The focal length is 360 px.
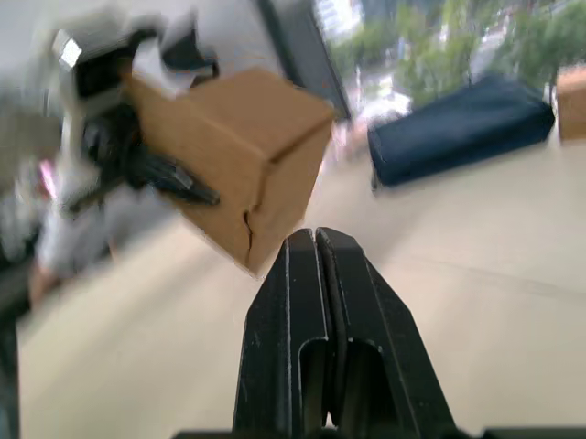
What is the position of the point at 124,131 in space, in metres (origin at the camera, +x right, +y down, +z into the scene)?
(-0.104, -0.053, 0.221)

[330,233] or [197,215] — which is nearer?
[330,233]

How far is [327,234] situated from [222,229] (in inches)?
6.08

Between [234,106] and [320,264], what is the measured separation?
0.143 m

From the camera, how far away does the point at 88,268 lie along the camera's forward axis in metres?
0.817

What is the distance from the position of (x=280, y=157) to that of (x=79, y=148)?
13.3 cm

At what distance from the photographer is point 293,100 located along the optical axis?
210 mm

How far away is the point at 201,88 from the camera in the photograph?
0.200 meters

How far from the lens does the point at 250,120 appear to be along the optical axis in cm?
19.0

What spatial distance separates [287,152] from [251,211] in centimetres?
4.2

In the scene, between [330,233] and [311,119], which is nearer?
[330,233]

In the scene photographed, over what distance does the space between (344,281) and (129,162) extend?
0.204 meters

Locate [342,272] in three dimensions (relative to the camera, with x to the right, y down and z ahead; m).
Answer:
(0.010, 0.011, 0.071)

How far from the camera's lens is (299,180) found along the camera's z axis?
0.218m

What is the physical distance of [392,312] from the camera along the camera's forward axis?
6.5 centimetres

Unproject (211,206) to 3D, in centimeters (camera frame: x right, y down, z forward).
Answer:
(-5.0, -0.7, 22.1)

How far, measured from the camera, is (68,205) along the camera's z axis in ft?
0.729

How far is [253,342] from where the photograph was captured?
0.060m

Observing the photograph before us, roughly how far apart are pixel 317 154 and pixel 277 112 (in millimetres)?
36

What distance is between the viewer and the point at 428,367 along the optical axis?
0.059 meters
